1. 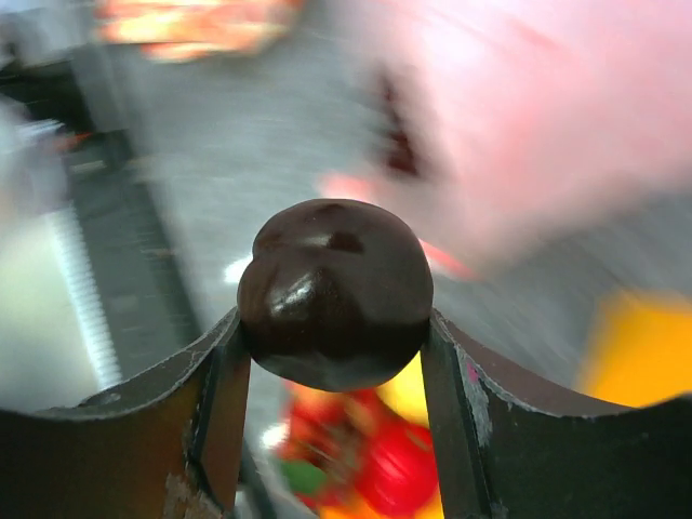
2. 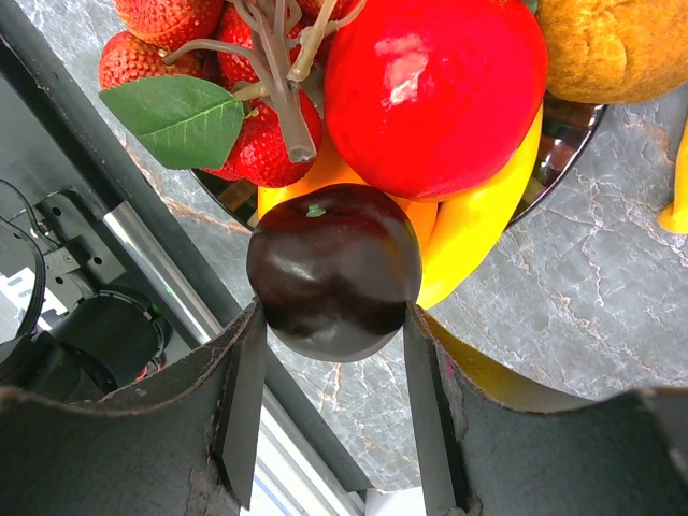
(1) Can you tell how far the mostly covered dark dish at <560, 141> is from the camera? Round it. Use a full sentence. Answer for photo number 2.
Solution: Measured from the camera, the mostly covered dark dish at <560, 141> is 0.20 metres away.
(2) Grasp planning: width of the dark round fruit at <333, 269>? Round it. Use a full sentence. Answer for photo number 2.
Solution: The width across the dark round fruit at <333, 269> works out to 0.06 metres.
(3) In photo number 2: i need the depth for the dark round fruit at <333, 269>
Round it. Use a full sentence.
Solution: In camera coordinates, the dark round fruit at <333, 269> has a depth of 0.13 metres.
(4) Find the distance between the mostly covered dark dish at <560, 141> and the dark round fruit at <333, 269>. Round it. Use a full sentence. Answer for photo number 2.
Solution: The real-world distance between the mostly covered dark dish at <560, 141> and the dark round fruit at <333, 269> is approximately 0.14 metres.
